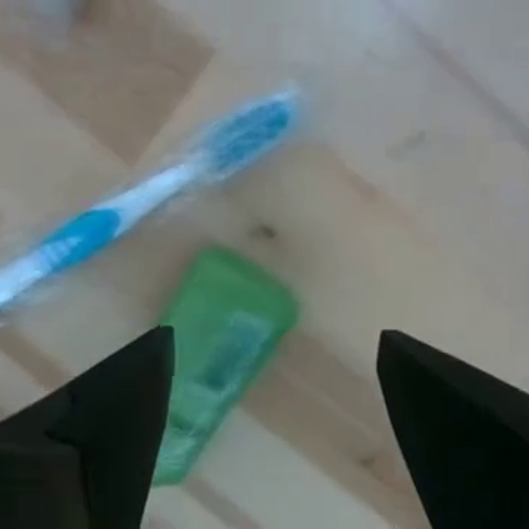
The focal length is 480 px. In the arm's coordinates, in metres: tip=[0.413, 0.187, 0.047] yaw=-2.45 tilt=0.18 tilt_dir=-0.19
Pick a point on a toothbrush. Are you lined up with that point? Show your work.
Toothbrush: pixel (249, 132)
Going straight down, the gripper lands at: (280, 302)
Offset right in the image ≈ -0.010 m
Offset up in the image ≈ 0.050 m
Image right, in the arm's axes = (cos(yaw), sin(yaw)) = (cos(-2.45), sin(-2.45)) = (-0.770, -0.638)
Image up, in the arm's axes = (-sin(yaw), cos(yaw)) = (0.638, -0.770)
Move = offset right * image right + offset up * image up = -0.010 * (-0.770, -0.638) + 0.050 * (0.638, -0.770) = (0.040, -0.032) m
Target = tip + move = (0.413, 0.187) + (0.040, -0.032) = (0.453, 0.155) m
Length of the move = sqrt(0.040^2 + (-0.032)^2) = 0.051 m
Lined up (within 0.02 m)? 0.051 >= 0.02, so no
